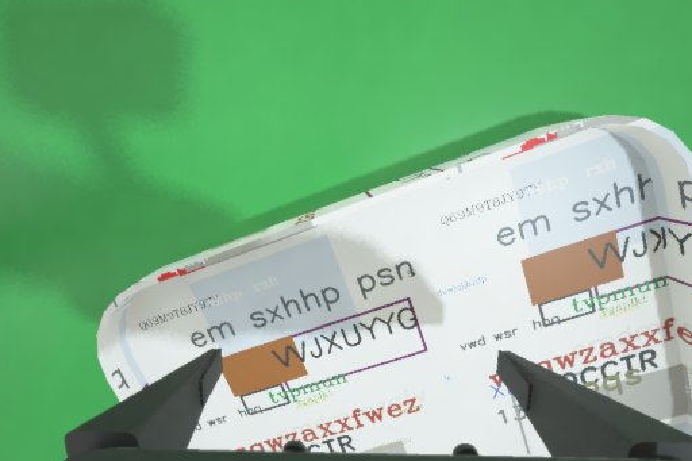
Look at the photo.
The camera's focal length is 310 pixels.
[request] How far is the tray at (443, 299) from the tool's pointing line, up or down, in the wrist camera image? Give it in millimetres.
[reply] up: 14mm
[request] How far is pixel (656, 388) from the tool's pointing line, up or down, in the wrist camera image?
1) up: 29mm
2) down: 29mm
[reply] 2) down: 29mm
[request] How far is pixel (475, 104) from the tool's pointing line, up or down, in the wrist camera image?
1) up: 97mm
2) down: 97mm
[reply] 1) up: 97mm
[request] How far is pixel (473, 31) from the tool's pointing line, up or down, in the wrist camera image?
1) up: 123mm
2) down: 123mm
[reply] 1) up: 123mm
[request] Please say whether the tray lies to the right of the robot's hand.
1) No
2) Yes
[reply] 2) Yes
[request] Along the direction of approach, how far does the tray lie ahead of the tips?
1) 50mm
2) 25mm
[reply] 2) 25mm
